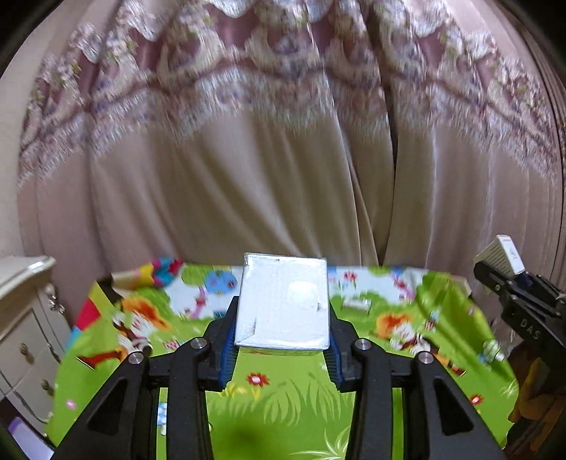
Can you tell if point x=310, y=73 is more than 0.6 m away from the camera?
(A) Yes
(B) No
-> (B)
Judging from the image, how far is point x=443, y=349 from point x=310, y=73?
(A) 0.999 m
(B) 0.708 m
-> (B)
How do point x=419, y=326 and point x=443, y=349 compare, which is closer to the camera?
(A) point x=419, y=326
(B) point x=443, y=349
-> (B)
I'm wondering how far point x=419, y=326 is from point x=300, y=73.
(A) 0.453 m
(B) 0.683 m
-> (B)
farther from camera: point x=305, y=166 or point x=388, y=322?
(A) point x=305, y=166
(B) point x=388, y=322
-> (A)
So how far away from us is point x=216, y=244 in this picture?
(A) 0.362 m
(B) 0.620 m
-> (B)
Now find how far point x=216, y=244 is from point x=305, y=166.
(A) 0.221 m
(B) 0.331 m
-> (B)
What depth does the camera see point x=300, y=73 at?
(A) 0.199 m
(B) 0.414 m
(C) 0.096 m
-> (B)
